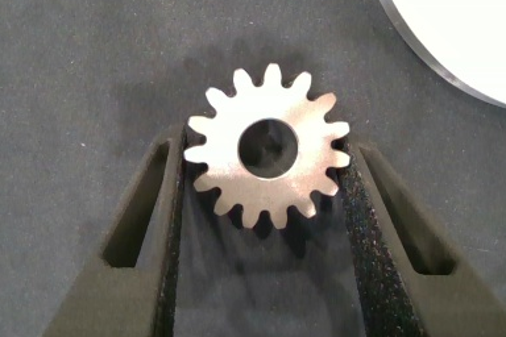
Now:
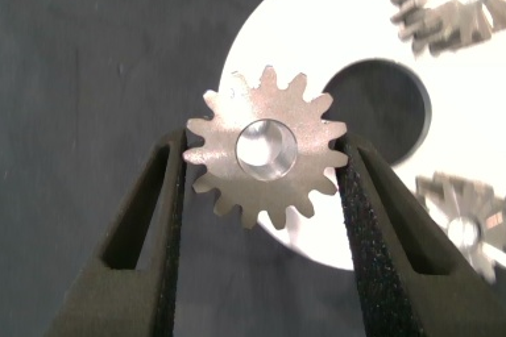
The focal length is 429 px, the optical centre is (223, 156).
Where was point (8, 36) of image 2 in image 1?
out of view
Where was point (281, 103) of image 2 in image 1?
moved
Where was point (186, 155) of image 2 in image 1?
on the gripper
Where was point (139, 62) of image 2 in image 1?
out of view
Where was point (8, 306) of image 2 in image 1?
out of view
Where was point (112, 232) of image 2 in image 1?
on the gripper
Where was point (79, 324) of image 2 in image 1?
on the gripper
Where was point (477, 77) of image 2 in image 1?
out of view
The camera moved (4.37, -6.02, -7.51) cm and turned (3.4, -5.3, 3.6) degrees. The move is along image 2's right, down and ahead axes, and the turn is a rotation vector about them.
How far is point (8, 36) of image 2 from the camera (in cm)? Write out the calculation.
Match in image 1: out of view, so can't triangulate
Depth ≈ 19.6 cm
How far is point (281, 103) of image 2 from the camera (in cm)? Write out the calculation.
Match in image 1: it moved, so can't triangulate
Depth ≈ 10.6 cm
